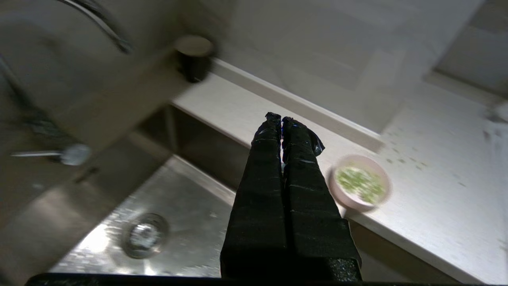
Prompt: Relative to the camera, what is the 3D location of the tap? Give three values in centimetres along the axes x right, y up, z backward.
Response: (-32.3, -0.3, -44.9)

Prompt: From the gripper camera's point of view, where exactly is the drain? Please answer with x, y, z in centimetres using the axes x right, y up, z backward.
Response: (-27.4, -21.6, -65.5)

